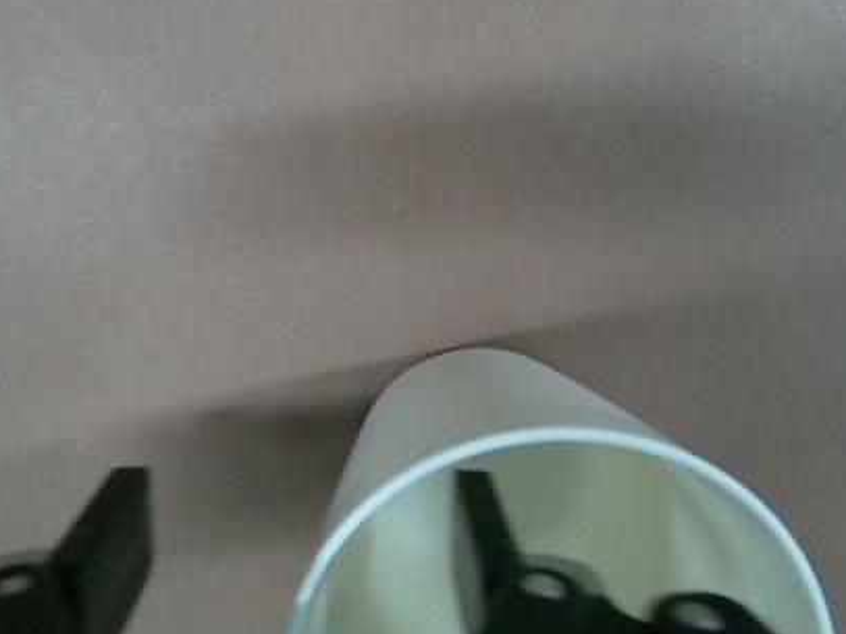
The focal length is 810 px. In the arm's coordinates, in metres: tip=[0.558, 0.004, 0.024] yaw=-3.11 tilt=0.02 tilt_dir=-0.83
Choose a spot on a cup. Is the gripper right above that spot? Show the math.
Cup: pixel (599, 493)
Going straight down, the gripper lands at: (299, 536)
Gap right in the image ~ 0.068 m
Gap up in the image ~ -0.002 m
Image right, in the arm's axes = (cos(yaw), sin(yaw)) = (cos(-3.11), sin(-3.11)) = (-1.000, -0.032)
Image up, in the arm's axes = (-sin(yaw), cos(yaw)) = (0.032, -1.000)
Move = gap right * image right + gap up * image up = 0.068 * (-1.000, -0.032) + (-0.002) * (0.032, -1.000) = (-0.068, 0.000) m
New position = tip + move = (0.558, 0.004) + (-0.068, 0.000) = (0.490, 0.004) m
Length of the move = sqrt((-0.068)**2 + 0.000**2) = 0.068 m
Lined up (within 0.02 m)? 0.068 >= 0.02, so no
